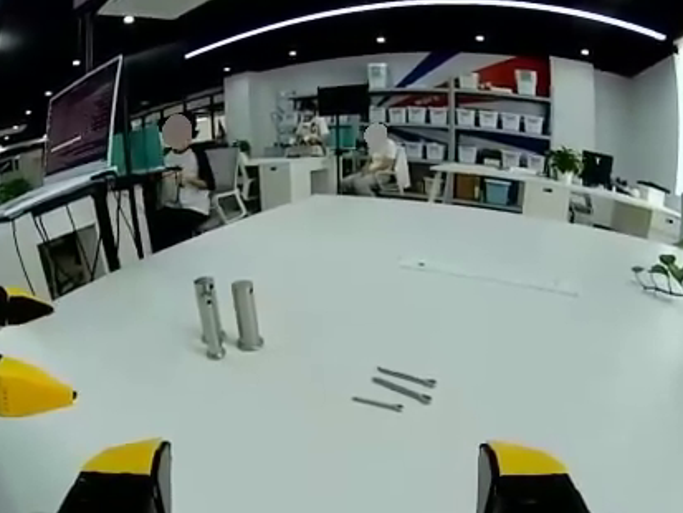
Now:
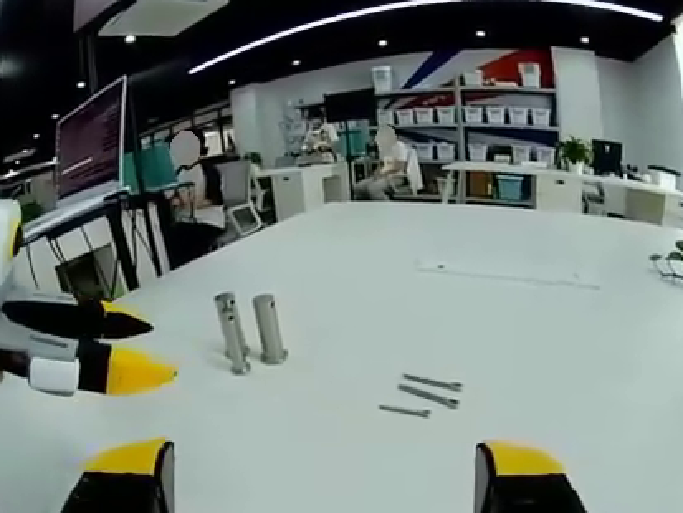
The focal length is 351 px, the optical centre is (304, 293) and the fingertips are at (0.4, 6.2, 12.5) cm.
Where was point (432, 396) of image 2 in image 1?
[405, 390]
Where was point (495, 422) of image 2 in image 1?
[468, 420]
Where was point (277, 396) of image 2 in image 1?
[253, 383]
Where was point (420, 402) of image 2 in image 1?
[394, 396]
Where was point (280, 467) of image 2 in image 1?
[253, 454]
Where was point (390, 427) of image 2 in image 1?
[365, 420]
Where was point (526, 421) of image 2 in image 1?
[500, 420]
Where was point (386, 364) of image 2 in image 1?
[362, 356]
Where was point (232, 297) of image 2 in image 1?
[211, 281]
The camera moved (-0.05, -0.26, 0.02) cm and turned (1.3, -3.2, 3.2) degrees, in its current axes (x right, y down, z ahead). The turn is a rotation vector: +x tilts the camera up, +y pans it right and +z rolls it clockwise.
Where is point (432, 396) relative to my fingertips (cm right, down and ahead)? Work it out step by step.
In image 1: (405, 390)
Lens distortion: small
Without the rotation = (405, 390) rotated by (-1.3, 3.2, -3.2) degrees = (433, 394)
Disparity in y = 394 - 396 = -2 px, too small to triangulate
Depth ≈ 25.2 cm
Right of the camera ≈ 9.9 cm
Down from the camera ≈ 8.0 cm
From the fingertips = (right, down, depth) - fingertips = (9.9, 8.0, 25.2) - (0.4, 6.2, 12.5) = (9.5, 1.8, 12.7) cm
Between the fingers? no
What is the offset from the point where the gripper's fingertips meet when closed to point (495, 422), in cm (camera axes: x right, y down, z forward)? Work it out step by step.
In image 1: (468, 420)
Lens distortion: too large to triangulate
Depth ≈ 21.5 cm
Right of the camera ≈ 13.8 cm
Down from the camera ≈ 9.4 cm
From the fingertips = (right, down, depth) - fingertips = (13.8, 9.4, 21.5) - (0.4, 6.2, 12.5) = (13.4, 3.2, 9.0) cm
Between the fingers? no
